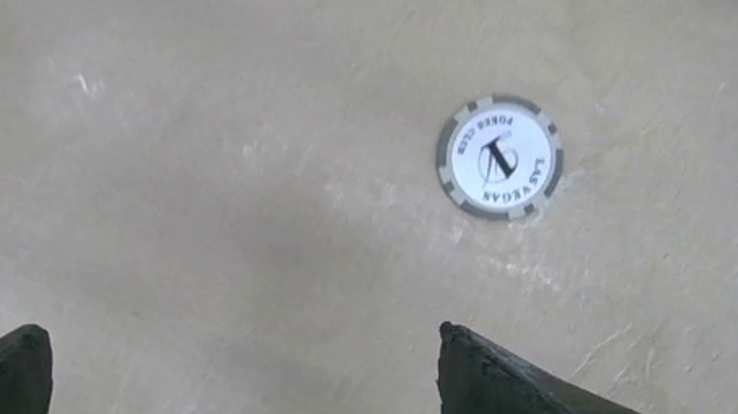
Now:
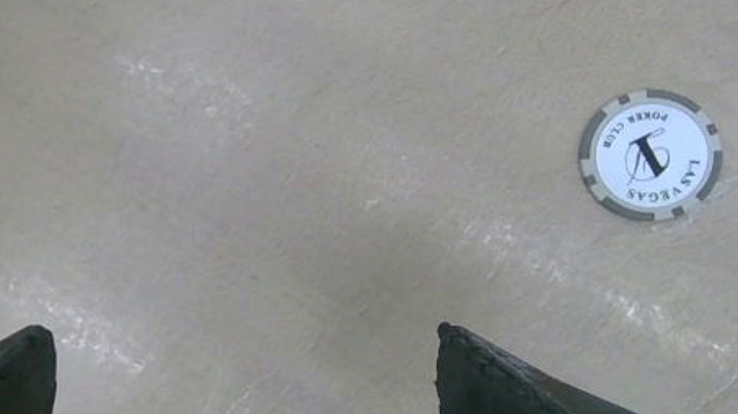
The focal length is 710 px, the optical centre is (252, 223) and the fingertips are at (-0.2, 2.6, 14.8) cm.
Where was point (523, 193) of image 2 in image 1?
[391, 200]
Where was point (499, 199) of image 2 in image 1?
[367, 211]
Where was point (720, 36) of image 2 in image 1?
[553, 39]
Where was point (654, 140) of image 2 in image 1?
[502, 143]
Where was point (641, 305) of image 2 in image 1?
[503, 299]
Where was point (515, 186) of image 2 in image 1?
[383, 195]
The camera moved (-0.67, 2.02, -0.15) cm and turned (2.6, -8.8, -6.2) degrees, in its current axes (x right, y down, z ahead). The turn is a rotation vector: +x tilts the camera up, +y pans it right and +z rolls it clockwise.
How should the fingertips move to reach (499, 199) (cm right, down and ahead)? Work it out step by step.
In image 1: (367, 211)
Lens distortion: small
Corrected for the turn = (367, 211) rotated by (-2.6, 8.8, 6.2) degrees = (481, 262)
Parallax in y = 262 − 199 = 63 px
Pixels from centre = 262 − 223 = 39 px
Depth = (focal length × move down − pixels from centre × move ahead) / parallax = (710 × 2.02 − 39 × (-0.15)) / 63 = (1434.2 − (-5.85)) / 63 = 1440.05 / 63 = 22.9 cm
Right of the camera = (x − centre x) × depth / focal length = (499 − 252) × 22.9 / 710 = 8.0 cm
Down from the camera = (y − centre y) × depth / focal length = (199 − 223) × 22.9 / 710 = -0.8 cm
From the fingertips = (right, down, depth) − fingertips = (8.0, -0.8, 22.9) − (-0.2, 2.6, 14.8) = (8.2, -3.4, 8.1) cm
Between the fingers? no
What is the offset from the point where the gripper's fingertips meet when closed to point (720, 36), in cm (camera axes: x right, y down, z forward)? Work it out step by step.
In image 1: (553, 39)
Lens distortion: small
Corrected for the turn = (553, 39) rotated by (-2.6, 8.8, 6.2) degrees = (706, 101)
Parallax in y = 101 − 36 = 65 px
Pixels from centre = 101 − 223 = -122 px
Depth = (focal length × move down − pixels from centre × move ahead) / parallax = (710 × 2.02 − (-122) × (-0.15)) / 65 = (1434.2 − 18.3) / 65 = 1415.9 / 65 = 21.8 cm
Right of the camera ≈ 14.6 cm
Down from the camera ≈ -5.8 cm
From the fingertips = (right, down, depth) − fingertips = (14.6, -5.8, 21.8) − (-0.2, 2.6, 14.8) = (14.8, -8.4, 7.0) cm
Between the fingers? no
